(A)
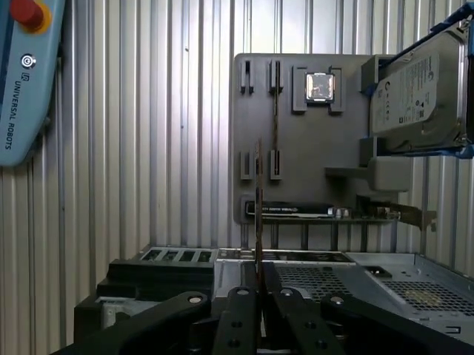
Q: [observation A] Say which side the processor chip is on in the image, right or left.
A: Right
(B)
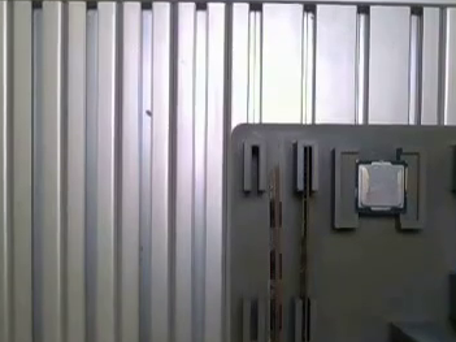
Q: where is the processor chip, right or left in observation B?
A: Right
